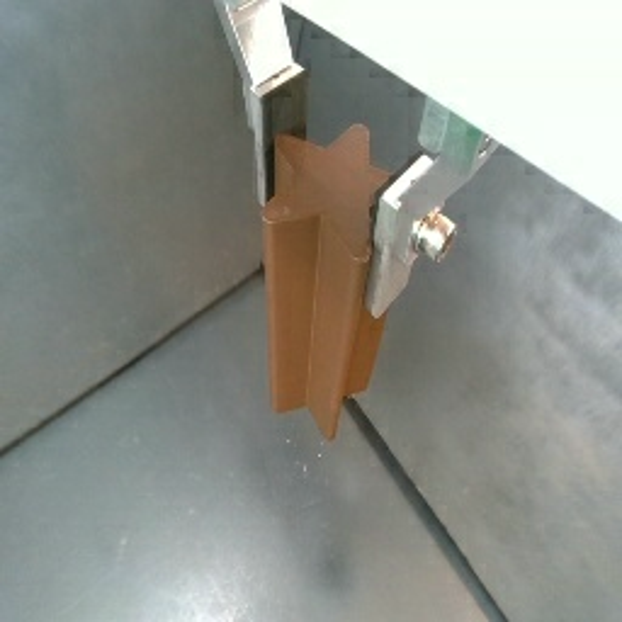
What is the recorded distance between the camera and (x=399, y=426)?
0.907ft

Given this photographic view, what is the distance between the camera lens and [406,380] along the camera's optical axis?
27.6cm

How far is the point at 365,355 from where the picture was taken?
0.562ft

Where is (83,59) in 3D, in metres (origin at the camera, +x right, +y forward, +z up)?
(-0.151, 0.258, 0.131)

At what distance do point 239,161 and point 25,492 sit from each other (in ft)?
0.80

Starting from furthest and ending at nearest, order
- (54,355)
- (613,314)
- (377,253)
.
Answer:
(54,355), (613,314), (377,253)

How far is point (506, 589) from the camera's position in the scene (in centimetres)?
23.9

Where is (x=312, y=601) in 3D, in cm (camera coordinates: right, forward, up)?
(0.6, 24.5, -14.0)

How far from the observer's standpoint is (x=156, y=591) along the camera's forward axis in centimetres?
24.0

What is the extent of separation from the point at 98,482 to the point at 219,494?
8.5 centimetres

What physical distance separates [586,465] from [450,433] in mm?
76

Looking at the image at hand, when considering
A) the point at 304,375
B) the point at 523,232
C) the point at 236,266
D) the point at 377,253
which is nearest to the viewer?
the point at 377,253

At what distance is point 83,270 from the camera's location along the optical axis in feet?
0.90

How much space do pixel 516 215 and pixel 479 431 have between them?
4.30 inches

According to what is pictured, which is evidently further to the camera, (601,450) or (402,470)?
(402,470)

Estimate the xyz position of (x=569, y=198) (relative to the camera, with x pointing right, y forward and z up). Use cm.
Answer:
(16.4, 23.2, 5.3)

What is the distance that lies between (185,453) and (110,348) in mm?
85

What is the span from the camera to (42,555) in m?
0.24

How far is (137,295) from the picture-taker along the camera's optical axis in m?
0.30

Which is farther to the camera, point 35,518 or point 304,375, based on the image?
point 35,518

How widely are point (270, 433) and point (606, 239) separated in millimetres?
237

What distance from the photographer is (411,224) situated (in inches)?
4.38
